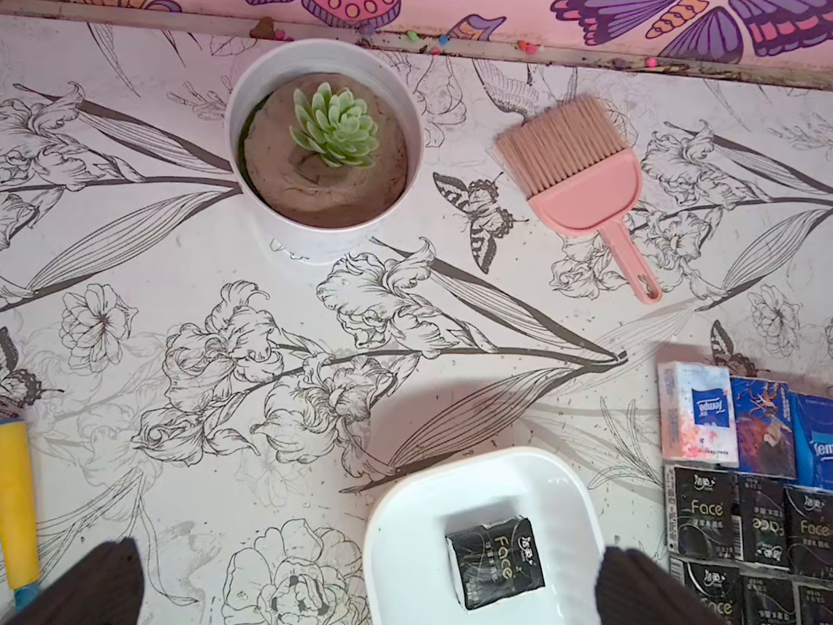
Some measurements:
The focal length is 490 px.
Query: Planning a pinch grasp on the black packet seen at (494,551): how wide is it?
Result: 6.1 cm.
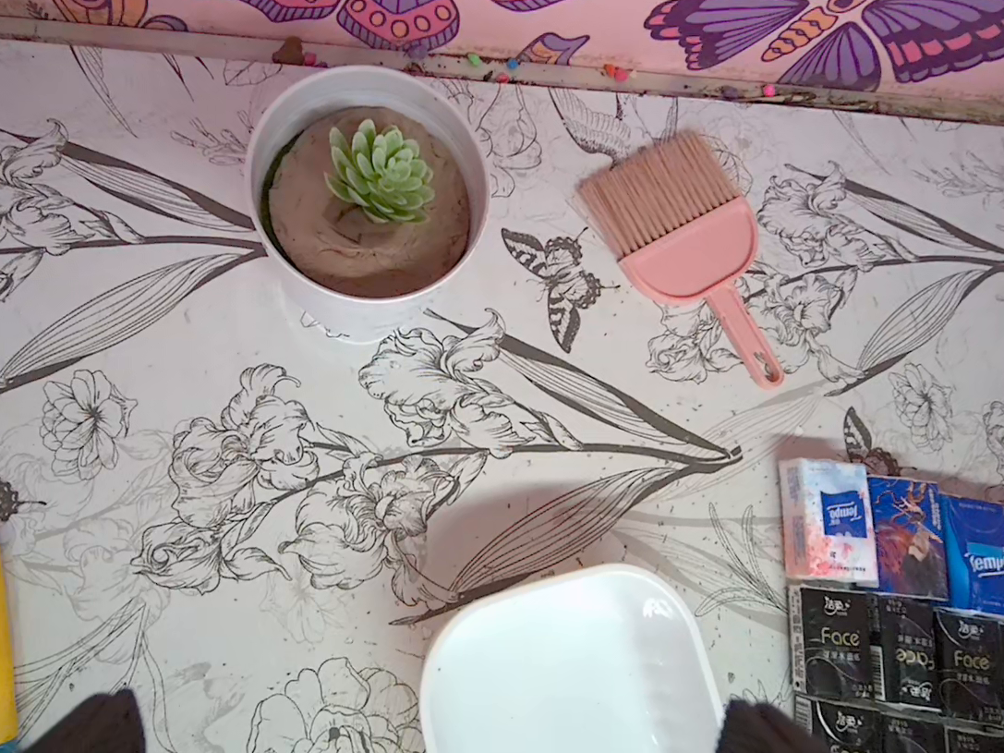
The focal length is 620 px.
Query: Planning a pinch grasp on the end black Face packet seen at (828,613): how wide is it?
Result: 5.2 cm.
